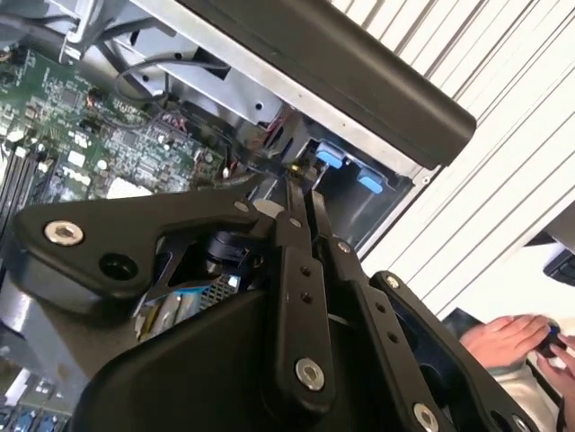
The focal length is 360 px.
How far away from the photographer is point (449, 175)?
39.2 cm

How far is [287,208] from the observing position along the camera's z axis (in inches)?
5.56

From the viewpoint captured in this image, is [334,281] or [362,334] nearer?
[362,334]

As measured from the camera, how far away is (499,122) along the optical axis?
36.1cm

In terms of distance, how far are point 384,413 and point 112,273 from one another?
0.195 ft

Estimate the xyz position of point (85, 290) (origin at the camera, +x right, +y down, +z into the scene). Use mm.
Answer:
(-36, 13, 63)

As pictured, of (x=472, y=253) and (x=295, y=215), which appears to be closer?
(x=295, y=215)

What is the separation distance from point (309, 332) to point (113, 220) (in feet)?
0.162

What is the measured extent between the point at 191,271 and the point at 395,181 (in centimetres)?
14.8

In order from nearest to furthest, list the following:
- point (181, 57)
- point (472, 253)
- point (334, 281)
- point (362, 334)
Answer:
point (362, 334), point (334, 281), point (181, 57), point (472, 253)

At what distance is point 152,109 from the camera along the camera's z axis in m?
0.321

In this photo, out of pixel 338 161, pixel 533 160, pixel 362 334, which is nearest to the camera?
pixel 362 334

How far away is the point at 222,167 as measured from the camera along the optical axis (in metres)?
0.353

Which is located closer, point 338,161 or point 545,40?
point 338,161

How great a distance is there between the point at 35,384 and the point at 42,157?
23.4cm

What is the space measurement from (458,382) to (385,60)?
0.146 metres

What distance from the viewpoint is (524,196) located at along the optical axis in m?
0.413

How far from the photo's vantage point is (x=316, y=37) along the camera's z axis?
165 mm

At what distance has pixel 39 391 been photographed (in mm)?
364

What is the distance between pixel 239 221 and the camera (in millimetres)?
110

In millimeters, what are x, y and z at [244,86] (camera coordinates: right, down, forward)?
(-28, -87, 241)

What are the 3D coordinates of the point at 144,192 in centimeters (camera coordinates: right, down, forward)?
(-14.3, -2.3, 35.7)

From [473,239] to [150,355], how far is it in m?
0.458
